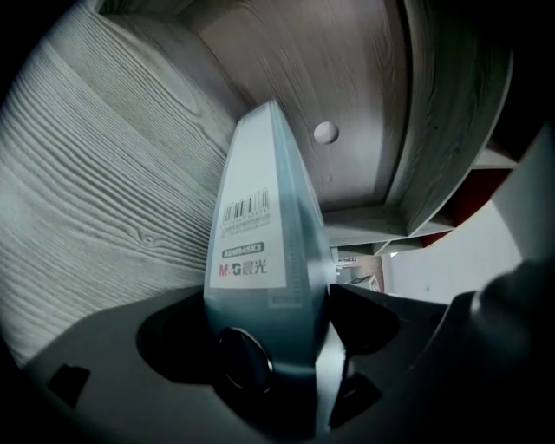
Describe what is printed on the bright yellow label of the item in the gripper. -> The label is white rather than yellow, and it has a barcode and the M&G logo printed on it.
Say the depth of the spot near 325,133. Answer in inches. -> 8.4
Does the surface at 371,209 sit beyond the 10 in mark from the camera? Answer yes or no. -> yes
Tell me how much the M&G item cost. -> I can't tell its price from the photo.
Given the surface at 361,146 and the surface at 170,279, return the one farther from the camera. -> surface at 361,146
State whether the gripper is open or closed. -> Closed around an object.
Find the distance between the surface at 385,168 and the camera. Answer in inches. -> 10.1
